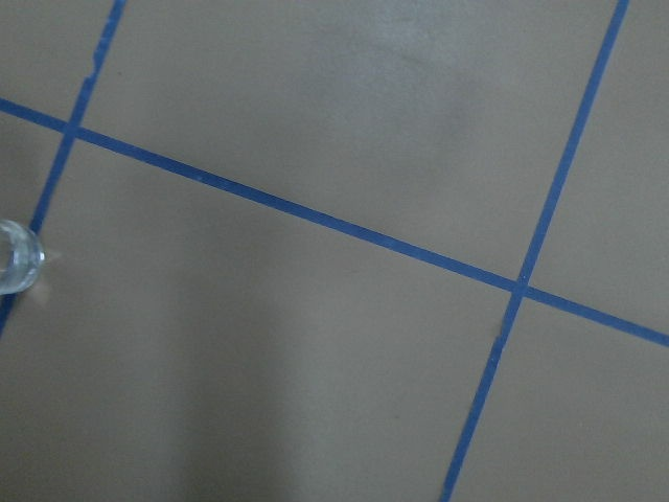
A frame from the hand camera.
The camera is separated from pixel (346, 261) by 41.1 centimeters.
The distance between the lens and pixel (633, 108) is 41.9 centimeters.
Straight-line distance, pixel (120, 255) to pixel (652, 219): 45.8 centimeters.
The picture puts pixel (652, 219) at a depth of 42.2 centimeters.
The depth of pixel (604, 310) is 42.2 centimeters.
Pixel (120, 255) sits 40.2 centimeters from the camera.
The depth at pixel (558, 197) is 41.8 centimeters.
